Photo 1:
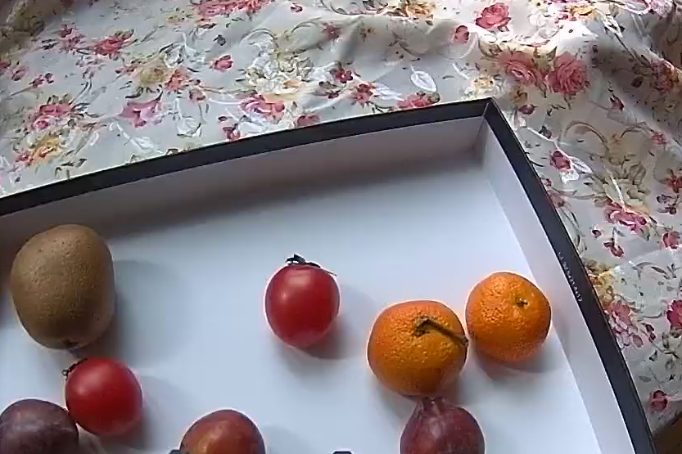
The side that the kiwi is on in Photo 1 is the left.
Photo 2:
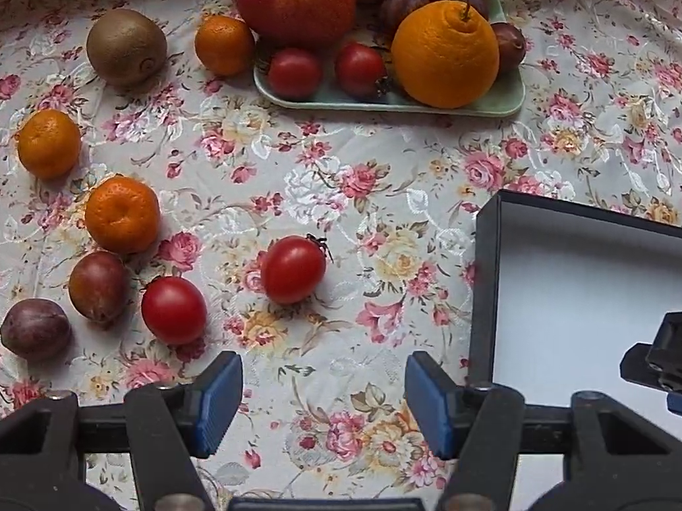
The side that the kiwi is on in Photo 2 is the left.
